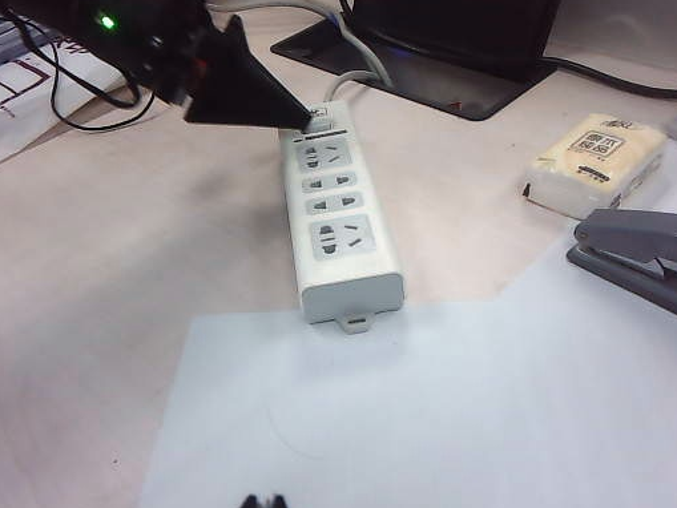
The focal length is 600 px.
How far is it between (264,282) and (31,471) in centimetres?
15.8

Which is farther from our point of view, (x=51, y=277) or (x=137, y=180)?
(x=137, y=180)

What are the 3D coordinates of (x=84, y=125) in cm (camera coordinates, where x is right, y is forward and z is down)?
(-23.3, 55.4, -11.8)

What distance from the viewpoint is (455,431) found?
0.28 m

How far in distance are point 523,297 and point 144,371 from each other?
21.2 centimetres

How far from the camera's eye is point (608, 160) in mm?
371

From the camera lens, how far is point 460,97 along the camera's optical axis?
510mm

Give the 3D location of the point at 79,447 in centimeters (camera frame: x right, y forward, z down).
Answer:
(-12.8, 29.5, 9.6)

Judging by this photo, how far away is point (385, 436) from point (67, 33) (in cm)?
27.7

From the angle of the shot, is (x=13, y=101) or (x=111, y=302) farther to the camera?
(x=13, y=101)

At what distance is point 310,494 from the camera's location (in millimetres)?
264

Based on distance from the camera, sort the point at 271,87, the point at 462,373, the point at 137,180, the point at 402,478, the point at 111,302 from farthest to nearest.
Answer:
the point at 137,180 > the point at 271,87 > the point at 111,302 > the point at 462,373 > the point at 402,478

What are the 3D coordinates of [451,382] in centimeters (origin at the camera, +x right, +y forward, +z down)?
(5.6, 29.9, 6.3)

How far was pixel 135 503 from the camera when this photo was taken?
0.27 m

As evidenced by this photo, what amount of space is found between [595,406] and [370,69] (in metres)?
0.38

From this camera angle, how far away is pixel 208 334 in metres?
0.34

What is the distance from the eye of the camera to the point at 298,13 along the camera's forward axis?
2.280 ft

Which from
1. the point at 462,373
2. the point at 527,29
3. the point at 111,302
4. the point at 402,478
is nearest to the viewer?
the point at 402,478

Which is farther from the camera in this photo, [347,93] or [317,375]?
[347,93]

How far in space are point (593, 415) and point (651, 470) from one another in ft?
0.10

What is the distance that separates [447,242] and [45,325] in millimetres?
251

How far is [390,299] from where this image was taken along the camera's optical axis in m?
0.33

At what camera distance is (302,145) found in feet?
1.36
